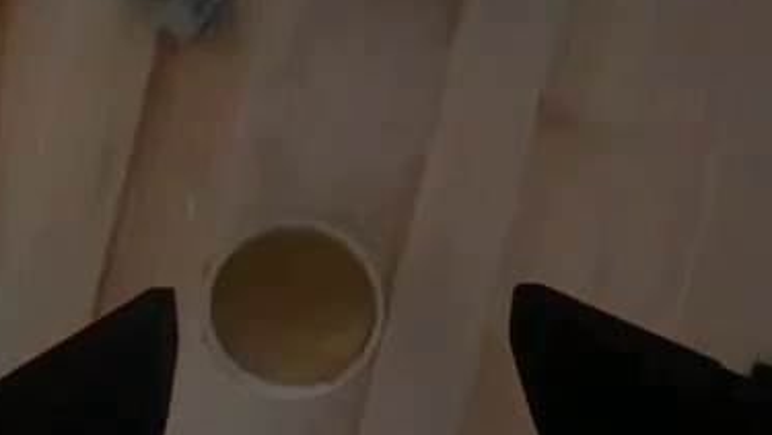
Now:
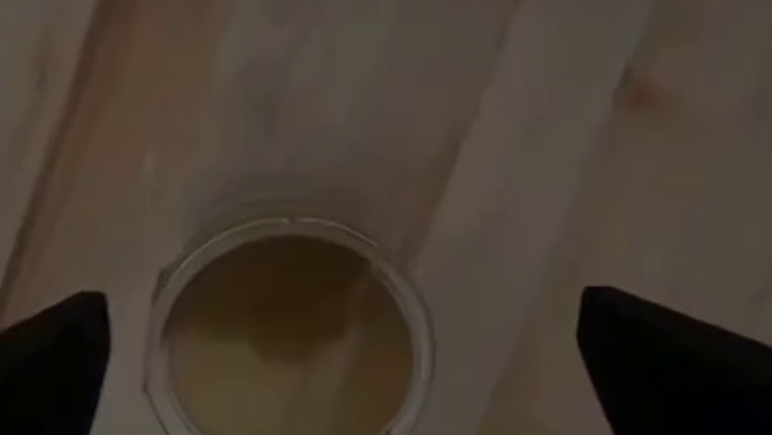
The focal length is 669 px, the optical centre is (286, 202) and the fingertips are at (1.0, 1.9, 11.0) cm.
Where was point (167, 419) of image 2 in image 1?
[220, 359]
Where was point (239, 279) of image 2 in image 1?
[257, 263]
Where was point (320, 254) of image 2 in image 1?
[307, 242]
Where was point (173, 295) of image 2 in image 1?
[215, 278]
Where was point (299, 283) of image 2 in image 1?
[297, 261]
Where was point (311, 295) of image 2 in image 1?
[307, 268]
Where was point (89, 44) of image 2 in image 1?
[140, 131]
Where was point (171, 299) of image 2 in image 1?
[214, 281]
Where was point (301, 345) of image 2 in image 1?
[304, 301]
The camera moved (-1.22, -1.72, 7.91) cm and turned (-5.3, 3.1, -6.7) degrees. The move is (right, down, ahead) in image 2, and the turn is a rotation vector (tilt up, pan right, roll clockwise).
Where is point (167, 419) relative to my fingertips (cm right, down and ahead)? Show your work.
In image 1: (220, 359)
Lens distortion: small
With the camera's turn undone = (220, 359) rotated by (5.3, -3.1, 6.7) degrees = (171, 285)
Shift in y = 285 − 419 = -134 px
Pixels from centre = 285 − 202 = 83 px
Depth = (focal length × move down − pixels from centre × move ahead) ÷ shift = (669 × (-1.72) − 83 × 7.91) ÷ (-134) = (-1150.68 − 656.53) ÷ (-134) = -1807.21 ÷ (-134) = 13.5 cm
Right of the camera = (x − centre x) × depth ÷ focal length = (167 − 286) × 13.5 ÷ 669 = -2.4 cm
Down from the camera = (y − centre y) × depth ÷ focal length = (419 − 202) × 13.5 ÷ 669 = 4.4 cm
From the fingertips = (right, down, depth) − fingertips = (-2.4, 4.4, 13.5) − (1.0, 1.9, 11.0) = (-3.4, 2.5, 2.5) cm
Is that point where the fingertips would close? no
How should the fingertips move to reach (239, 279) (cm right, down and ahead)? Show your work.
In image 1: (257, 263)
Lens distortion: small
With the camera's turn undone = (257, 263) rotated by (5.3, -3.1, 6.7) degrees = (218, 195)
Shift in y = 195 − 279 = -84 px
Pixels from centre = 195 − 202 = -7 px
Depth = (focal length × move down − pixels from centre × move ahead) ÷ shift = (669 × (-1.72) − (-7) × 7.91) ÷ (-84) = (-1150.68 − (-55.37)) ÷ (-84) = -1095.31 ÷ (-84) = 13.0 cm
Right of the camera = (x − centre x) × depth ÷ focal length = (239 − 286) × 13.0 ÷ 669 = -0.9 cm
Down from the camera = (y − centre y) × depth ÷ focal length = (279 − 202) × 13.0 ÷ 669 = 1.5 cm
From the fingertips = (right, down, depth) − fingertips = (-0.9, 1.5, 13.0) − (1.0, 1.9, 11.0) = (-1.9, -0.4, 2.0) cm
Is that point where the fingertips would close? no
